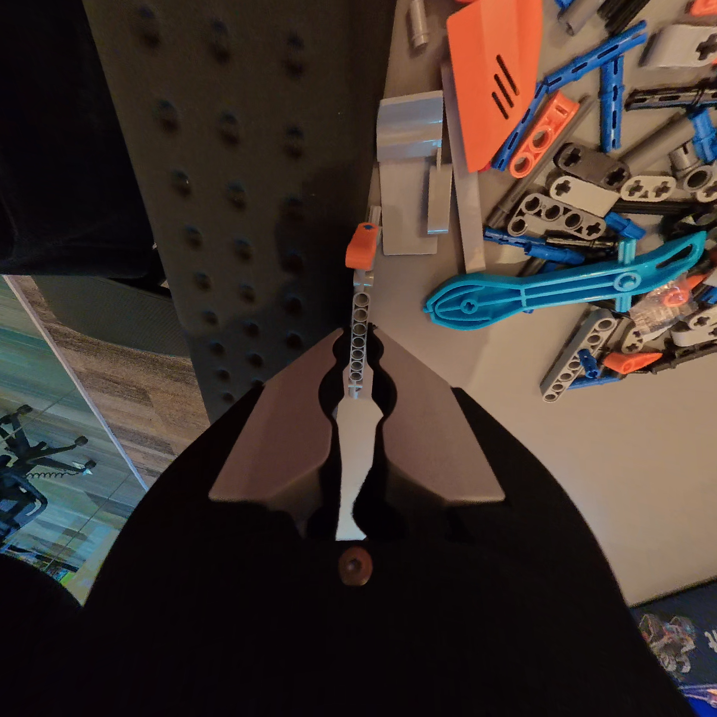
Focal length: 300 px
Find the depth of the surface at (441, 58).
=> 9.7 cm
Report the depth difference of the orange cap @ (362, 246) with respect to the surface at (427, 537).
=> 4.5 cm
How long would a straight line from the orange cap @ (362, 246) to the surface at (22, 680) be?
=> 18.0 cm
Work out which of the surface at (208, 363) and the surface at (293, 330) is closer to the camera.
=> the surface at (293, 330)
